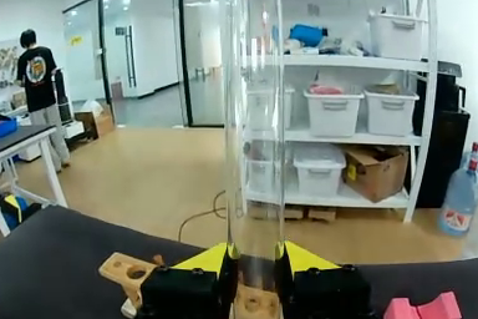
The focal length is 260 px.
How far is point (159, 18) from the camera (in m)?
3.335
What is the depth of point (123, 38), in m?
3.614
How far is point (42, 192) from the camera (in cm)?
195.4
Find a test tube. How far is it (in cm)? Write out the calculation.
Location: (253, 61)
Opposite edges: (225, 158), (283, 156)
Apparent span = √((283 − 225)² + (158 − 156)²) = 58 px
Physical span ≈ 2.1 cm
Distance = focal length × physical span ÷ apparent span = 260 × 2.1 ÷ 58 = 9.4 cm
